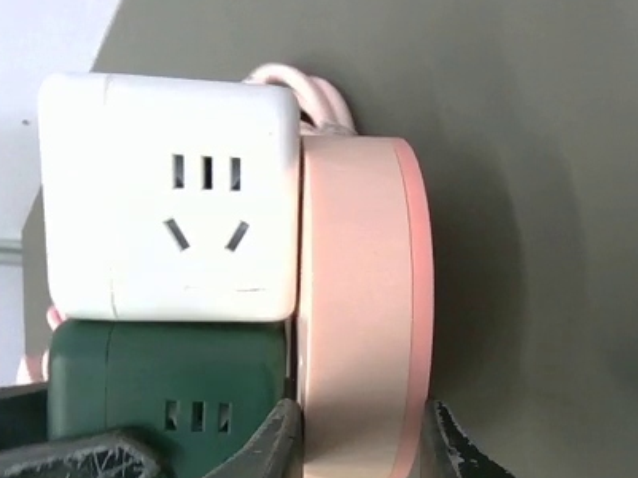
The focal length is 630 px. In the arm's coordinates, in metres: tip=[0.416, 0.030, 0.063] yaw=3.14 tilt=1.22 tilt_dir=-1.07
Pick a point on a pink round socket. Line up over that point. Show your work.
Pink round socket: pixel (363, 327)
Where the gripper would land: (367, 413)
Offset right in the image ≈ 0.009 m
Offset up in the image ≈ 0.019 m
Image right, in the arm's axes = (cos(yaw), sin(yaw)) = (cos(3.14), sin(3.14)) = (-1.000, 0.002)
Image up, in the arm's axes = (-sin(yaw), cos(yaw)) = (-0.002, -1.000)
Move = offset right * image right + offset up * image up = 0.009 * (-1.000, 0.002) + 0.019 * (-0.002, -1.000) = (-0.009, -0.019) m
New position = tip + move = (0.416, 0.030) + (-0.009, -0.019) = (0.407, 0.011) m
Distance to move = sqrt((-0.009)^2 + (-0.019)^2) = 0.021 m
Lined up already (within 0.02 m)? 0.021 >= 0.02, so no
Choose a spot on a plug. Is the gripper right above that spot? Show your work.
Plug: pixel (169, 176)
Where the gripper would land: (367, 413)
Offset right in the image ≈ -0.018 m
Offset up in the image ≈ 0.053 m
Image right, in the arm's axes = (cos(yaw), sin(yaw)) = (cos(3.14), sin(3.14)) = (-1.000, 0.002)
Image up, in the arm's axes = (-sin(yaw), cos(yaw)) = (-0.002, -1.000)
Move = offset right * image right + offset up * image up = -0.018 * (-1.000, 0.002) + 0.053 * (-0.002, -1.000) = (0.018, -0.053) m
New position = tip + move = (0.416, 0.030) + (0.018, -0.053) = (0.434, -0.023) m
Distance to move = sqrt(0.018^2 + (-0.053)^2) = 0.056 m
Lined up (within 0.02 m)? 0.056 >= 0.02, so no
